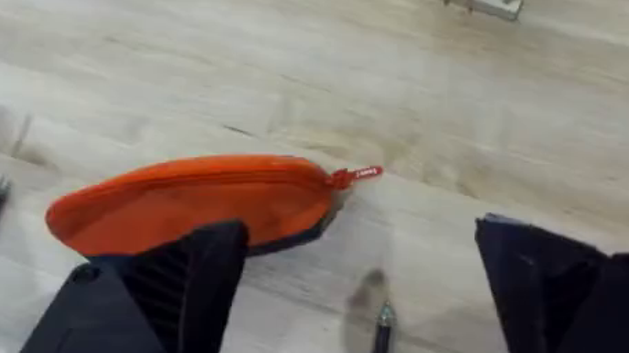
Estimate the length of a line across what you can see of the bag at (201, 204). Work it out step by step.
Real span: about 21.9 cm
Endpoints: (51, 206), (334, 203)
Span in the image = sqrt((334 - 51)^2 + (206 - 203)^2) = 283 px
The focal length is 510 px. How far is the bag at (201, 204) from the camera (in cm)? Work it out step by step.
Distance from the camera = focal length * real span / span in the image = 510 * 21.9 / 283 = 39.5 cm
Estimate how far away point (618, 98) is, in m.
0.461
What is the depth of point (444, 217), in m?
0.449
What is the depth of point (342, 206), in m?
0.460
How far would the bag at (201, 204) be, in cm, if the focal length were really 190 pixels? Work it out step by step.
Distance from the camera = focal length * real span / span in the image = 190 * 21.9 / 283 = 14.7 cm
